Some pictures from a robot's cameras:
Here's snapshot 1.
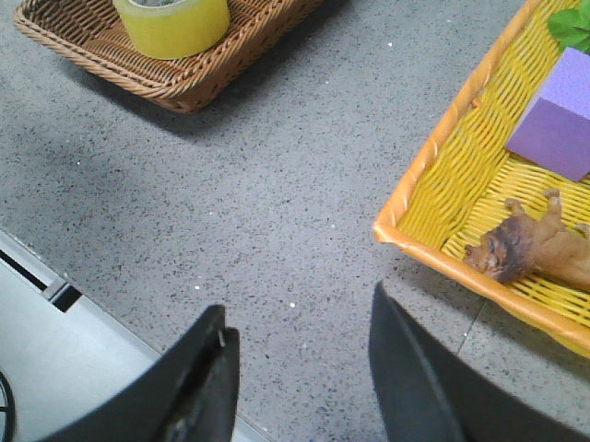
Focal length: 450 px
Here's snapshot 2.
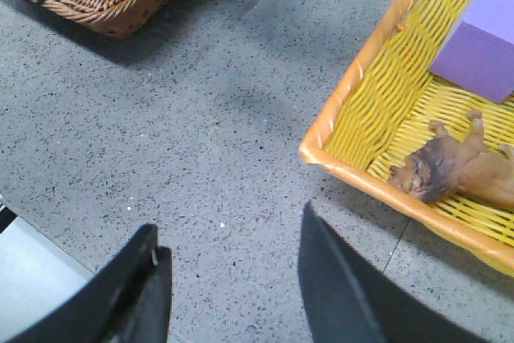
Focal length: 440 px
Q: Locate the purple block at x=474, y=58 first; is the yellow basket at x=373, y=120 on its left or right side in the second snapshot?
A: left
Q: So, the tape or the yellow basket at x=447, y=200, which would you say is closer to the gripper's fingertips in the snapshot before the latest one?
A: the yellow basket
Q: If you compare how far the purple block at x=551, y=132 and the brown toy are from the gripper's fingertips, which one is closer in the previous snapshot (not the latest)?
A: the brown toy
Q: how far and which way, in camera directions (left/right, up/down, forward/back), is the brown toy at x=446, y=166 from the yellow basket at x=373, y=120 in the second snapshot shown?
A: 1.4 inches right; 1.2 inches down; 1.2 inches back
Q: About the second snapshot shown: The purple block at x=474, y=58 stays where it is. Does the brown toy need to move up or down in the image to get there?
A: up
